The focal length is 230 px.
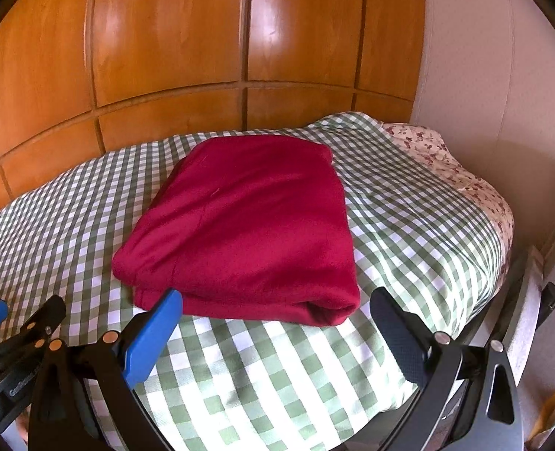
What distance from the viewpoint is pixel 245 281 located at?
18.1 cm

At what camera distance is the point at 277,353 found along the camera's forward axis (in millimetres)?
171

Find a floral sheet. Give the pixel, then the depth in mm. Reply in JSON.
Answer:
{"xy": [450, 163], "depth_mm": 648}

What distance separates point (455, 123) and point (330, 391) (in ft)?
3.459

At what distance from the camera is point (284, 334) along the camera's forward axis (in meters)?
0.185

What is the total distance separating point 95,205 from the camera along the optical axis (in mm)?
309

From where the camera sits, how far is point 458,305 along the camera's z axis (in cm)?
22.4

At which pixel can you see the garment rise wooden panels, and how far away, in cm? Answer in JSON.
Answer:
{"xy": [171, 44], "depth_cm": 38.2}

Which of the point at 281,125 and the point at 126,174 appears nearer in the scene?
the point at 126,174

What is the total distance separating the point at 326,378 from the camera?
0.520 feet

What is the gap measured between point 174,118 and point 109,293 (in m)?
0.489

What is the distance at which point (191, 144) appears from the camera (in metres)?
0.468

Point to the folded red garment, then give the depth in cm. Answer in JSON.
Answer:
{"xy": [245, 230], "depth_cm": 21.1}

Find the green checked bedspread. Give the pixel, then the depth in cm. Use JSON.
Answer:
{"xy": [405, 245], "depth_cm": 27.9}

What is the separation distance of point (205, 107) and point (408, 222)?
551 mm

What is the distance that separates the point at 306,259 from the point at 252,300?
59 mm

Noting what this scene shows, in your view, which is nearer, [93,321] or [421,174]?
[93,321]

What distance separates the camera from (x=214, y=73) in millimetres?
486

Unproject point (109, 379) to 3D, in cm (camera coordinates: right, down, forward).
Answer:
(-4.9, 4.5, 4.2)

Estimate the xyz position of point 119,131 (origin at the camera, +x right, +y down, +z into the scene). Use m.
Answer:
(-0.412, -0.249, 0.460)

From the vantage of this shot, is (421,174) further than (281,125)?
No
